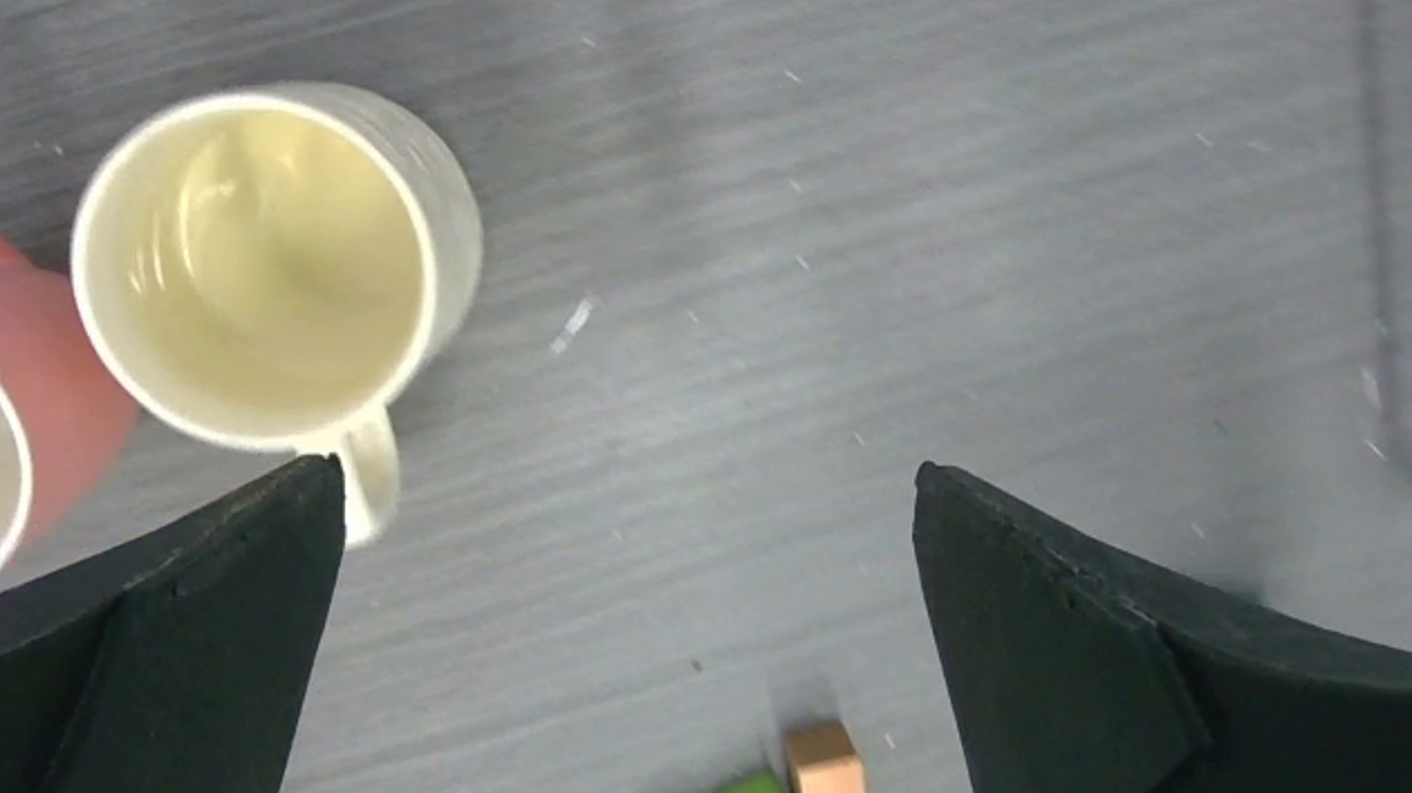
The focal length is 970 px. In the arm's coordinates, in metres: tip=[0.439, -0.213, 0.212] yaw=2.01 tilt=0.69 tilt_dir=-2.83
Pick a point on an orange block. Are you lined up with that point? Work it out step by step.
Orange block: at (823, 762)
Where the gripper would land if lowered straight down: (575, 308)
Offset right in the picture ≈ 0.091 m
Offset up in the picture ≈ -0.173 m
Picture right, in the arm's axes = (cos(yaw), sin(yaw)) = (cos(2.01), sin(2.01)) = (-0.425, 0.905)
Picture up, in the arm's axes = (-sin(yaw), cos(yaw)) = (-0.905, -0.425)
Move = offset right × picture right + offset up × picture up = 0.091 × (-0.425, 0.905) + (-0.173) × (-0.905, -0.425) = (0.118, 0.156) m
Goal = tip + move = (0.439, -0.213) + (0.118, 0.156) = (0.557, -0.057) m
Length of the move = √(0.118² + 0.156²) = 0.196 m
Lined up (within 0.02 m)? 0.196 ≥ 0.02, so no
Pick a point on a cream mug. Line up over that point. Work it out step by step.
Cream mug: at (276, 247)
Where the gripper would land if lowered straight down: (575, 308)
Offset right in the picture ≈ -0.099 m
Offset up in the picture ≈ 0.022 m
Picture right, in the arm's axes = (cos(yaw), sin(yaw)) = (cos(2.01), sin(2.01)) = (-0.425, 0.905)
Picture up, in the arm's axes = (-sin(yaw), cos(yaw)) = (-0.905, -0.425)
Move = offset right × picture right + offset up × picture up = -0.099 × (-0.425, 0.905) + 0.022 × (-0.905, -0.425) = (0.022, -0.099) m
Goal = tip + move = (0.439, -0.213) + (0.022, -0.099) = (0.461, -0.312) m
Length of the move = √(0.022² + (-0.099)²) = 0.101 m
Lined up already (within 0.02 m)? 0.101 ≥ 0.02, so no
